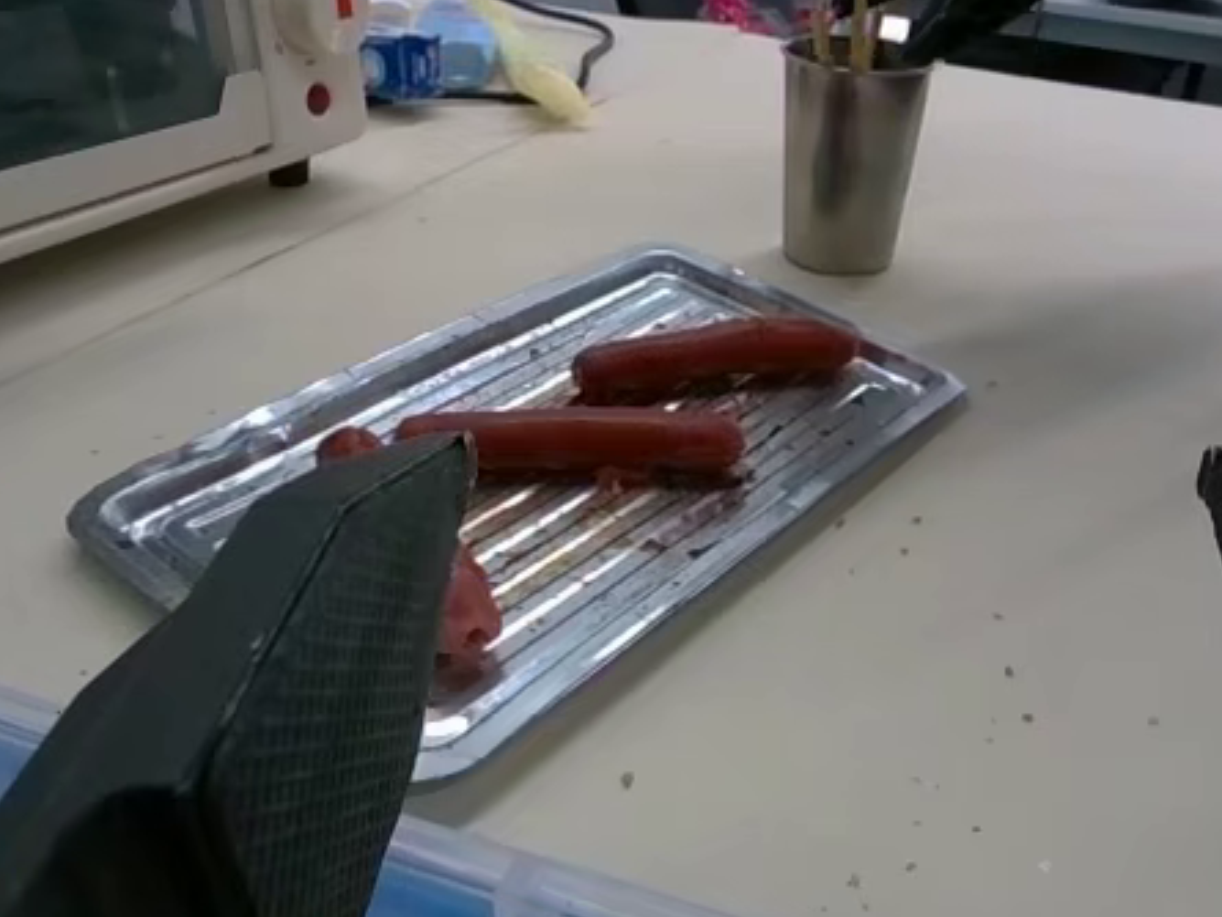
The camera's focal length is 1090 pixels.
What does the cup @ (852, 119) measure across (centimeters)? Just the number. 5.0
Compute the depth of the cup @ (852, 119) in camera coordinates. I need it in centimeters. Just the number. 41.1
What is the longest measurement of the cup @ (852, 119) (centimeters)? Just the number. 7.8
